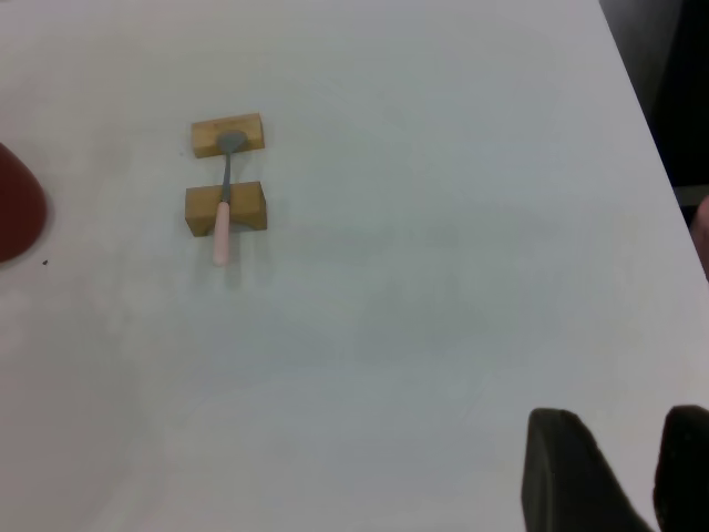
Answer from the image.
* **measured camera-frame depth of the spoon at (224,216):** 49.3 centimeters
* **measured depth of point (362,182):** 53.6 centimeters
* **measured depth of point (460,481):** 41.7 centimeters
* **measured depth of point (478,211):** 51.4 centimeters
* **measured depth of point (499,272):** 48.7 centimeters
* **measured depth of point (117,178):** 55.2 centimeters
